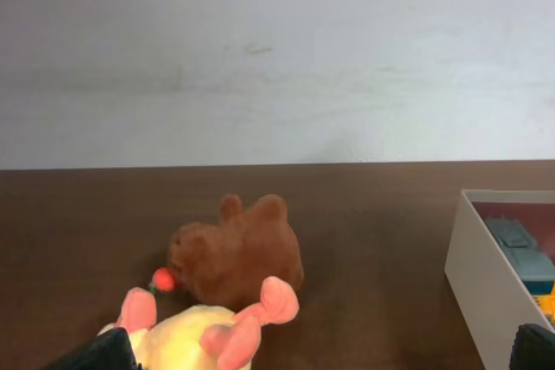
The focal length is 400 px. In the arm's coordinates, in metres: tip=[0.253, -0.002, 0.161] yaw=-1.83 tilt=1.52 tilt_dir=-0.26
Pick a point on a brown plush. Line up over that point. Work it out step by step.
Brown plush: pixel (230, 254)
Spot straight below the gripper: below the image
Offset right in the image ≈ -0.075 m
Offset up in the image ≈ 0.198 m
Image right, in the arm's axes = (cos(yaw), sin(yaw)) = (cos(-1.83), sin(-1.83)) = (-0.256, -0.967)
Image up, in the arm's axes = (-sin(yaw), cos(yaw)) = (0.967, -0.256)
Move = offset right × image right + offset up × image up = -0.075 × (-0.256, -0.967) + 0.198 × (0.967, -0.256) = (0.211, 0.022) m
New position = tip + move = (0.253, -0.002) + (0.211, 0.022) = (0.464, 0.020) m
Length of the move = √(0.211² + 0.022²) = 0.212 m
Lined up already (within 0.02 m)? 0.212 ≥ 0.02, so no
